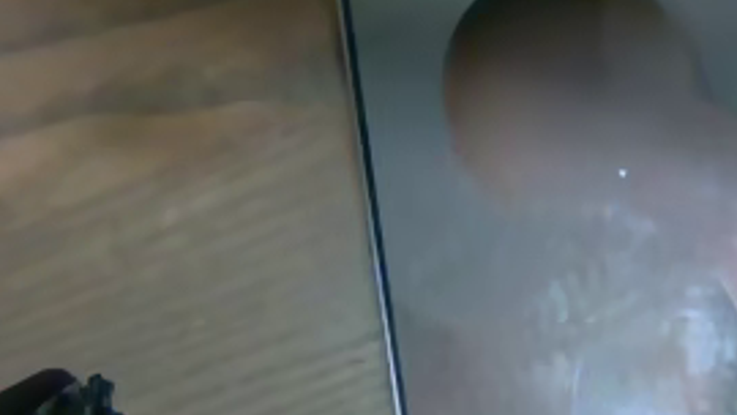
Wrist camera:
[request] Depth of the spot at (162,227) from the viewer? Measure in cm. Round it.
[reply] 18 cm
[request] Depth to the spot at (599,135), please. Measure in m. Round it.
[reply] 0.16 m
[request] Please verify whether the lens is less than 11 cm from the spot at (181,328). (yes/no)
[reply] no
